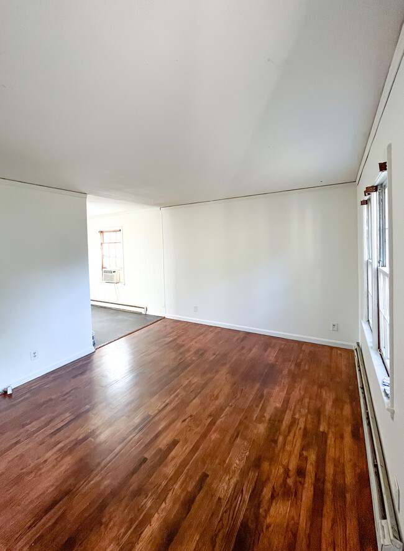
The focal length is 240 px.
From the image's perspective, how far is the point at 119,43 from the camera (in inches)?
39.9

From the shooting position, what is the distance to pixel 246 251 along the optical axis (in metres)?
4.38

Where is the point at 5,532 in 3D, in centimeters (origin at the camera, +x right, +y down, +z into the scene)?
(-110, 143, 136)

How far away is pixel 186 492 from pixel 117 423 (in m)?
0.94

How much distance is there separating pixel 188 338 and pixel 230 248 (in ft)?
5.94

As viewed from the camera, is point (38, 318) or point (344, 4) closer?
point (344, 4)

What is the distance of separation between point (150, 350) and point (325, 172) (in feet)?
11.4

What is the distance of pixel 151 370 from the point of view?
3.16 metres

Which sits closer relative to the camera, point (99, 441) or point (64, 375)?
point (99, 441)

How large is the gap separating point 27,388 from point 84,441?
1.40 m

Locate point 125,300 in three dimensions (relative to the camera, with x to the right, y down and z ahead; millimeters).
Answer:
(-1952, 637, 6223)

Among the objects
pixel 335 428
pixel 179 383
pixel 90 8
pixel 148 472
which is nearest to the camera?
pixel 90 8

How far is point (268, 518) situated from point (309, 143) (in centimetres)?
269

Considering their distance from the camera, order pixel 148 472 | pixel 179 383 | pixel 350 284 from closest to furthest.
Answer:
pixel 148 472
pixel 179 383
pixel 350 284

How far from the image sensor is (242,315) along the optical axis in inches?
179

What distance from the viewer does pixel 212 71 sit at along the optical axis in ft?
3.90

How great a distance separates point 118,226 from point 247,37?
221 inches

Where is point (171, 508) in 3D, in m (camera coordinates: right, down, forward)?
(-0.18, 1.40, 1.46)

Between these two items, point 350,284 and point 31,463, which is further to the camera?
point 350,284

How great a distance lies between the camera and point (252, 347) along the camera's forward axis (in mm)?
3811

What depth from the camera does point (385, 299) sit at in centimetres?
193

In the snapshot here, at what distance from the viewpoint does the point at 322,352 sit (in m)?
3.58

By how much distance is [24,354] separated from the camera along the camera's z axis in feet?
9.95
